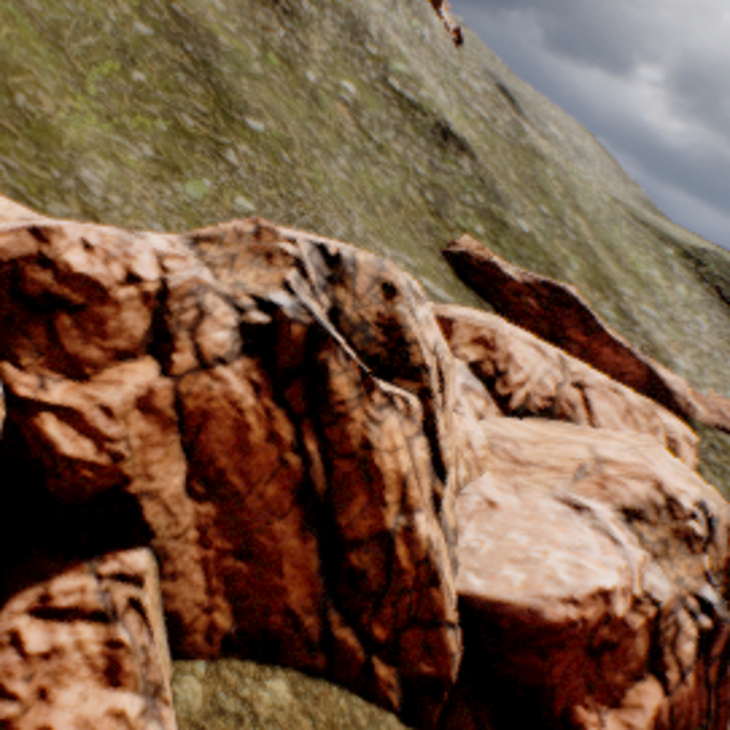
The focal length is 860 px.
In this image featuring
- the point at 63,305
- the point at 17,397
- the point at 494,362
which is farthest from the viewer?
the point at 494,362

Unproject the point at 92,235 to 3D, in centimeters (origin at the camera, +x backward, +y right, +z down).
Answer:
(-2037, -670, -317)

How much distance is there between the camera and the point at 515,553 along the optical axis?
27057mm

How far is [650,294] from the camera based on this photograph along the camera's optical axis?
222ft

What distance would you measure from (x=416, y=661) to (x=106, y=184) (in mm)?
19005

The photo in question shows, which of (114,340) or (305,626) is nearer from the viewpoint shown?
(114,340)

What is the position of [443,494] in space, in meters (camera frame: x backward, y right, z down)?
(-25.69, 2.13, 3.78)

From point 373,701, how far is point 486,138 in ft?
168

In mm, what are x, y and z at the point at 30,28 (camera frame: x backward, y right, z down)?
(-32986, -13357, -13403)

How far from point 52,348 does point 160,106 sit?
68.0 feet

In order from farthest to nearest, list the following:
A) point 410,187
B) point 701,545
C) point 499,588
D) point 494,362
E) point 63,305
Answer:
1. point 410,187
2. point 494,362
3. point 701,545
4. point 499,588
5. point 63,305

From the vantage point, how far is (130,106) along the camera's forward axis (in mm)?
35236

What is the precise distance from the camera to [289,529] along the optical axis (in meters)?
21.2

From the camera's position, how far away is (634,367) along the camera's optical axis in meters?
49.8

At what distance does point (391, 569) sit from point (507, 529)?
6777mm

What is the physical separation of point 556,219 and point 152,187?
128 feet

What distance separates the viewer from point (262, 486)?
20.8 meters

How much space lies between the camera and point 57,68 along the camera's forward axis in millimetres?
32650

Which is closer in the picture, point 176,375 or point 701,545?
point 176,375

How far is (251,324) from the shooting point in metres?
21.4

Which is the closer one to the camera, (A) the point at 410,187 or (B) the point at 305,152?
(B) the point at 305,152

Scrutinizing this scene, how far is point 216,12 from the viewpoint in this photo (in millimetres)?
47910

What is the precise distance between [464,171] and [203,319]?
3996 cm
